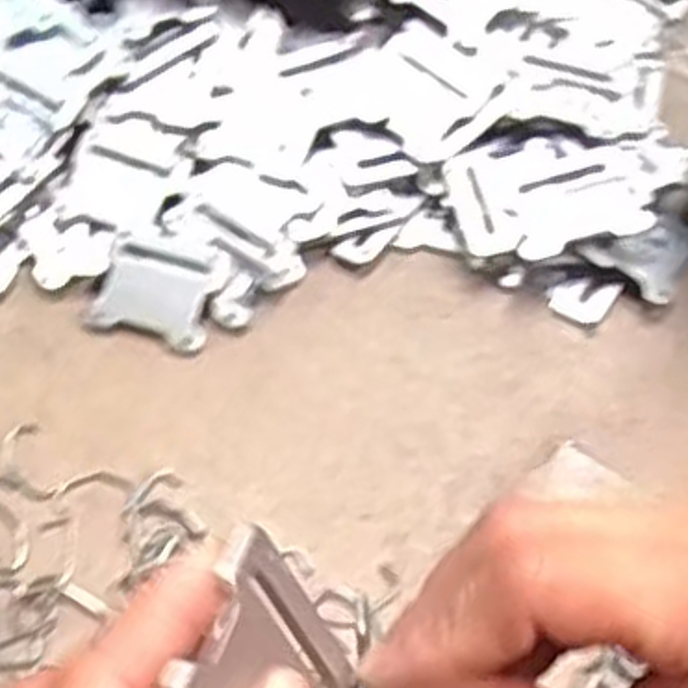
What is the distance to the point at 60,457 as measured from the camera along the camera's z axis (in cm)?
44.7

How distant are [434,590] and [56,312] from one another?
288 mm

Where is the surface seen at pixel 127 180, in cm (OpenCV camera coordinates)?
(-9.2, -6.9, 49.8)

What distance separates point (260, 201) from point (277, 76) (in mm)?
59

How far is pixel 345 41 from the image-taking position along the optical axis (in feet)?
1.715

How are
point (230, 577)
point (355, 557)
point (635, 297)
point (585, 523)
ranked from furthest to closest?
point (635, 297)
point (355, 557)
point (585, 523)
point (230, 577)

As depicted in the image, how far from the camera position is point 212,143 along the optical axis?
0.510 m

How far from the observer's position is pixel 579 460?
451mm

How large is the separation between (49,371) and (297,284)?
0.109m

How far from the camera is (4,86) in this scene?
19.74 inches

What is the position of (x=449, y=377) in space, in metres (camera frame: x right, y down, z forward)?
(0.041, 0.014, 0.471)

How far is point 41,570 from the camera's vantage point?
417 millimetres

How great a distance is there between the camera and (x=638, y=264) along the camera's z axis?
1.610 ft

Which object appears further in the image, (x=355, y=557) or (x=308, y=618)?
(x=355, y=557)

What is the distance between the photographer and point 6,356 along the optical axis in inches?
18.65

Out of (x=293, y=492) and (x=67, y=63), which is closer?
(x=293, y=492)

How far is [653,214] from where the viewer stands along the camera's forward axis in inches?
19.17

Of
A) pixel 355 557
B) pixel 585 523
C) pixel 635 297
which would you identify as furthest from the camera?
pixel 635 297

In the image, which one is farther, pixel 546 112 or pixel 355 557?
pixel 546 112

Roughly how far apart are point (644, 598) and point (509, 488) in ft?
0.739

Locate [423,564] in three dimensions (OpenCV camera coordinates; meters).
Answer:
(0.029, 0.080, 0.426)

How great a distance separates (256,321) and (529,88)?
0.505 feet

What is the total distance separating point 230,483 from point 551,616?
0.235m
